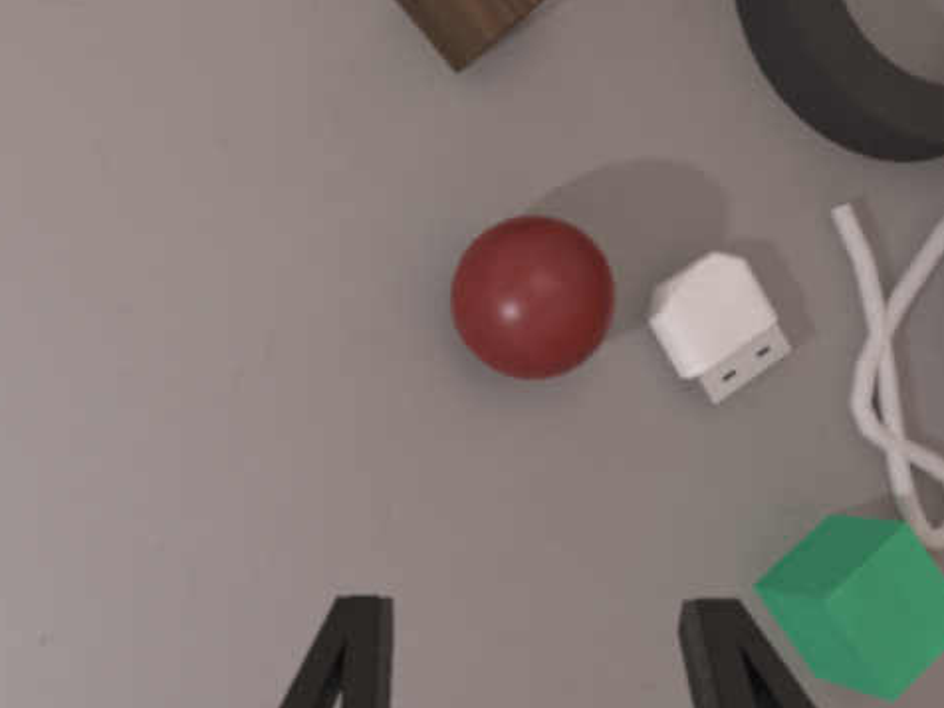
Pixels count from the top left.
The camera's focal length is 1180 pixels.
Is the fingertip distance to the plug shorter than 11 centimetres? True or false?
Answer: False
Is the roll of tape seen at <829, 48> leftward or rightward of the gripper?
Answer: right
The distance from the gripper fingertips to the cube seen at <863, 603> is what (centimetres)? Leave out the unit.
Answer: 21
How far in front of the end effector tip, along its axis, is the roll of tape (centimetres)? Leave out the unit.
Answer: 23
